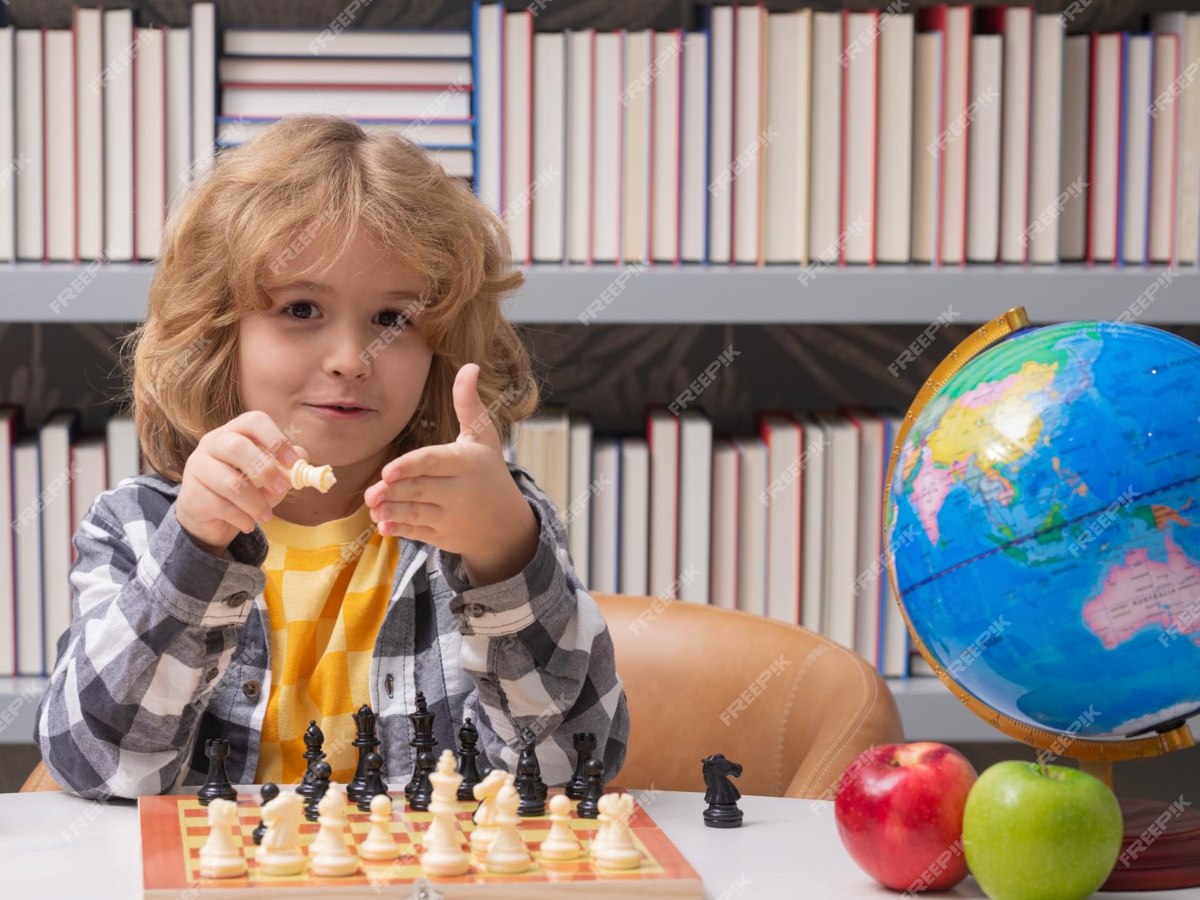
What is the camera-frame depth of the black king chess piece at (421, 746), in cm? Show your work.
Edge pixels: (418, 690), (413, 797)
Actual span parallel to the image plane ≈ 5.8 cm
Span in pixels = sqrt((418 - 413)^2 + (797 - 690)^2) = 107 px
Focal length ≈ 3400 px
Depth = focal length * actual span / span in pixels = 3400 * 5.8 / 107 = 184.3 cm
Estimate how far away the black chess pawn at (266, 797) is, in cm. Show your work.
Edge pixels: (274, 783), (253, 842)
Actual span parallel to the image plane ≈ 3.2 cm
Span in pixels = sqrt((274 - 253)^2 + (842 - 783)^2) = 63 px
Depth = focal length * actual span / span in pixels = 3400 * 3.2 / 63 = 172.7 cm
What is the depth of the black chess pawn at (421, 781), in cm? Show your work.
Edge pixels: (429, 751), (417, 811)
Actual span parallel to the image plane ≈ 3.3 cm
Span in pixels = sqrt((429 - 417)^2 + (811 - 751)^2) = 61 px
Depth = focal length * actual span / span in pixels = 3400 * 3.3 / 61 = 183.9 cm
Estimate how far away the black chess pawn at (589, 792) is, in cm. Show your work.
Edge pixels: (598, 759), (586, 818)
Actual span parallel to the image plane ≈ 3.2 cm
Span in pixels = sqrt((598 - 586)^2 + (818 - 759)^2) = 60 px
Depth = focal length * actual span / span in pixels = 3400 * 3.2 / 60 = 181.3 cm
